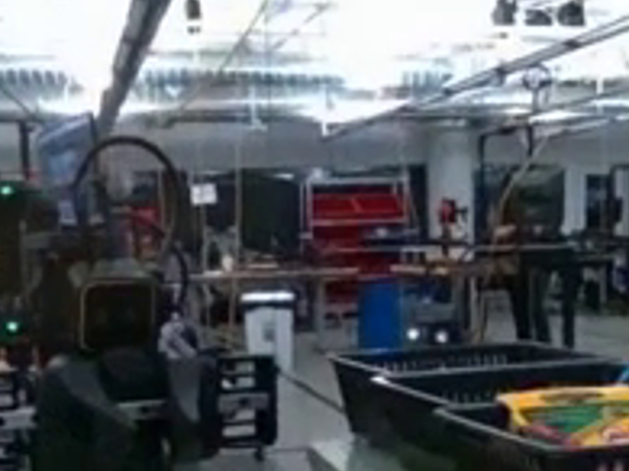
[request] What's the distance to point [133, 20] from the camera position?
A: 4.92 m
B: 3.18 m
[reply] A
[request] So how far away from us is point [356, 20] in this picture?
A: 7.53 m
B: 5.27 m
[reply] B
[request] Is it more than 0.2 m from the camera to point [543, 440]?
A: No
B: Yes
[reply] B
